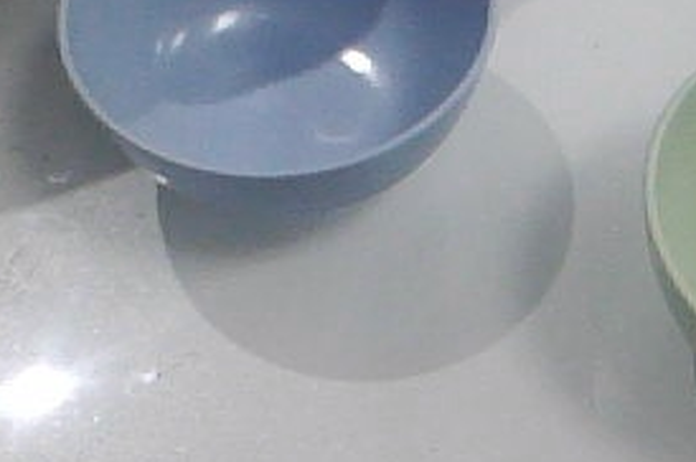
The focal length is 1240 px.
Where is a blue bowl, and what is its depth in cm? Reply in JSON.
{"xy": [273, 29], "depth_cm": 44.2}
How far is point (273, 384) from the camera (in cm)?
37.8
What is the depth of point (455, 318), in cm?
38.7
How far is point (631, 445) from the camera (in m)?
0.362
